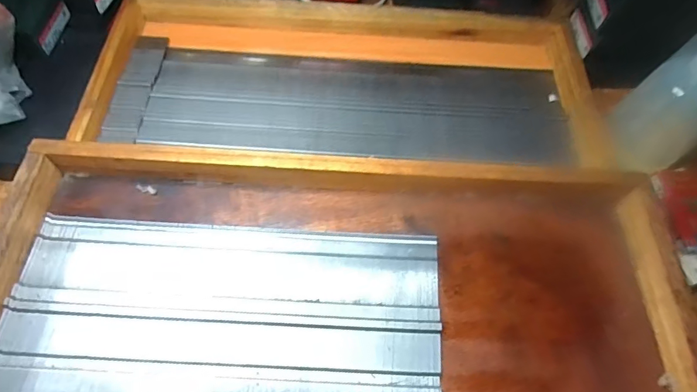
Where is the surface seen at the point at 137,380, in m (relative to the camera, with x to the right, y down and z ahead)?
(-0.123, 0.107, 0.254)

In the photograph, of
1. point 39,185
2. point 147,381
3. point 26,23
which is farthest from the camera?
point 26,23

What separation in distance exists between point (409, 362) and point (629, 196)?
19.2 centimetres

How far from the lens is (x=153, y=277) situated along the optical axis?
0.28 m

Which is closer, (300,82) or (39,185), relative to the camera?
(39,185)

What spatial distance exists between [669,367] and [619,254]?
0.241ft

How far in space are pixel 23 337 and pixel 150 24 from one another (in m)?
0.31

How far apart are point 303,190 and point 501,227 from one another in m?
0.14

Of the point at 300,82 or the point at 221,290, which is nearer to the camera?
the point at 221,290

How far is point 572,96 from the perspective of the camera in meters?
0.40

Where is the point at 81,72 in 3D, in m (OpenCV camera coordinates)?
(-0.242, -0.112, 0.387)

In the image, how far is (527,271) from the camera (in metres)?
0.30

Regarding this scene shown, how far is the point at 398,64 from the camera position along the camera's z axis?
1.414 ft

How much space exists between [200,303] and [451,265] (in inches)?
6.58

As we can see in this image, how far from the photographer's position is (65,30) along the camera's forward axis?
0.39m

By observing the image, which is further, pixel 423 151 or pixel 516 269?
pixel 423 151

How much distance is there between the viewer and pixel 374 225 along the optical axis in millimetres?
313

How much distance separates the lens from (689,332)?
10.51 inches

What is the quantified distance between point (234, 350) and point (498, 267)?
180 mm

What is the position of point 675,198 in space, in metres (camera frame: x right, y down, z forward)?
(0.246, 0.002, 0.342)

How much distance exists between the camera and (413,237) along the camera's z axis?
1.024 feet

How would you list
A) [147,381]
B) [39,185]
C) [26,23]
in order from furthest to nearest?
[26,23], [39,185], [147,381]

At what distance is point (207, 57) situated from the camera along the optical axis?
41.7 cm
